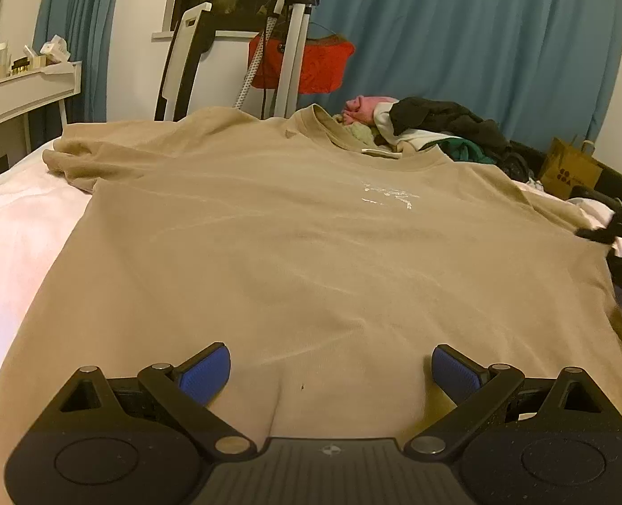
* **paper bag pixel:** x=568, y=171
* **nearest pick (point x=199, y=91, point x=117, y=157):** Point x=117, y=157.
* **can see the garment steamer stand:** Yes.
